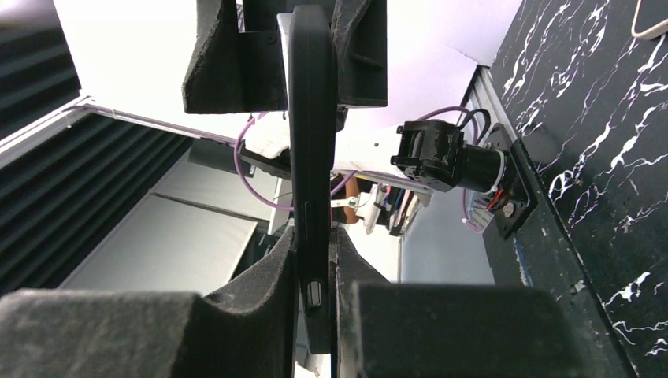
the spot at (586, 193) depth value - 30.6 cm
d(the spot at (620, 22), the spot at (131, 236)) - 342.1 cm
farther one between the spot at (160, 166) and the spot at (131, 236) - the spot at (160, 166)
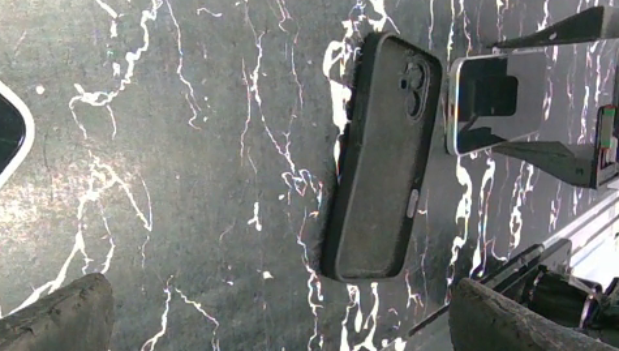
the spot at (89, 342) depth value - 12.5 cm
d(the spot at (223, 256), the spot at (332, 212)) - 8.3 cm
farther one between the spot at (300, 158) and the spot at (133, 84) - the spot at (300, 158)
